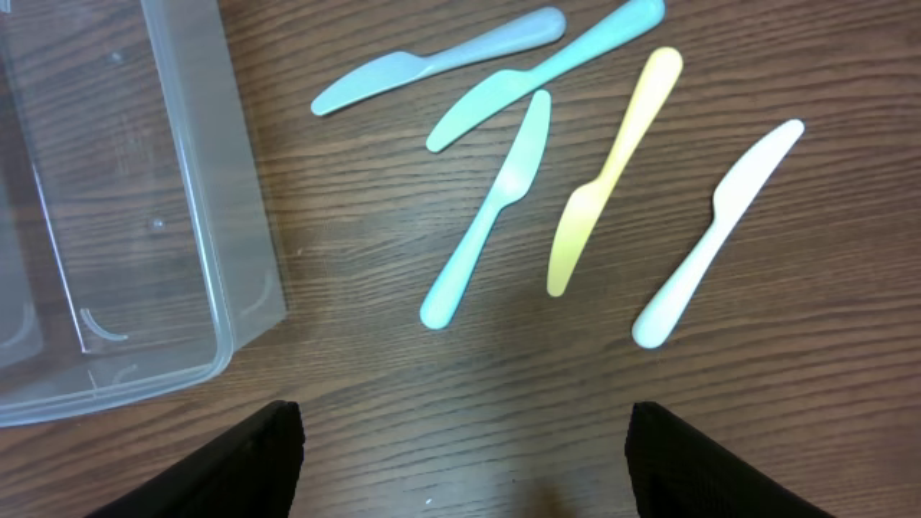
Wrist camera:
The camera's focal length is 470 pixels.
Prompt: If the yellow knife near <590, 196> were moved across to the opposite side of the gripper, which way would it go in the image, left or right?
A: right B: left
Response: B: left

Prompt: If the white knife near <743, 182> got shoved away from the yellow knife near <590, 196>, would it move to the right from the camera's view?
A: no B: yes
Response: B: yes

